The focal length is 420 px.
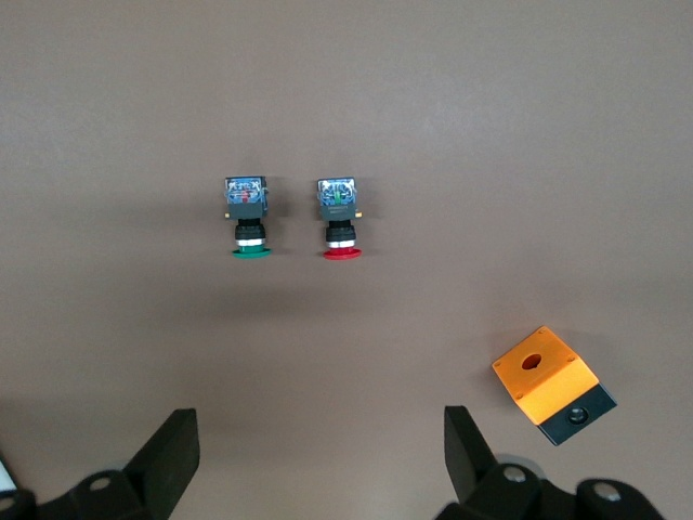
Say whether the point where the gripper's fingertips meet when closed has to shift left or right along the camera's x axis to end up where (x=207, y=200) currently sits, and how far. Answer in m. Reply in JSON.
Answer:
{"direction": "left", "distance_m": 0.132}

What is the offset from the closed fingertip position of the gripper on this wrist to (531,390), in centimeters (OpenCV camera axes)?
(17.9, 5.9, 22.2)

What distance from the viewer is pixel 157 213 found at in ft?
1.393

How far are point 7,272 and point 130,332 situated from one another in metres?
0.142

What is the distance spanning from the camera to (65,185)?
1.375ft

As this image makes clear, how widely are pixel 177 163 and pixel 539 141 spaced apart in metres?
0.353

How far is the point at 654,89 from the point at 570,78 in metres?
0.079

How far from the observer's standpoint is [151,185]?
41.7cm

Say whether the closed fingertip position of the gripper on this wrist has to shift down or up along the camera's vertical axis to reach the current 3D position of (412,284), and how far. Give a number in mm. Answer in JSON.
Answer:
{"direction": "up", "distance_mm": 36}

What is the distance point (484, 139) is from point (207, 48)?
0.273 meters

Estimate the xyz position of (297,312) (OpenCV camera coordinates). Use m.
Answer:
(-0.055, 0.054, 0.449)

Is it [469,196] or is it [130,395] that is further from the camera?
[130,395]

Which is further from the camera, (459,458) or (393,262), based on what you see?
(393,262)

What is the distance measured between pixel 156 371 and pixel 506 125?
1.481ft

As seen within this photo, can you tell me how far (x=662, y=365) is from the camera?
1.497 feet

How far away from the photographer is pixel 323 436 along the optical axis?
0.489m

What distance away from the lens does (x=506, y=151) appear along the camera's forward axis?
40.2 centimetres

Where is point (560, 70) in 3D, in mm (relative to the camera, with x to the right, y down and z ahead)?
(194, -176, 382)

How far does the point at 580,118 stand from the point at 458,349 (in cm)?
25.9

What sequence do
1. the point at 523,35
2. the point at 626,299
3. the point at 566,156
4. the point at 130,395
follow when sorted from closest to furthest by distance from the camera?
1. the point at 523,35
2. the point at 566,156
3. the point at 626,299
4. the point at 130,395

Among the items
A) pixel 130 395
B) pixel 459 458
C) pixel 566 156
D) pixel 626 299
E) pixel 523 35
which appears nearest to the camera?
pixel 459 458

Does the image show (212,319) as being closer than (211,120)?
No

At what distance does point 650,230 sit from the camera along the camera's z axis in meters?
0.418

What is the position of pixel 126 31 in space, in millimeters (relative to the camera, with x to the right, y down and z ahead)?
(-205, -211, 381)

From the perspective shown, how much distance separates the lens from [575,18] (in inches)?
14.60

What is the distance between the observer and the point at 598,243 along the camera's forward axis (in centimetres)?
42.3

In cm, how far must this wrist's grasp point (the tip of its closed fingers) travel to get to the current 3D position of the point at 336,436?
35.5
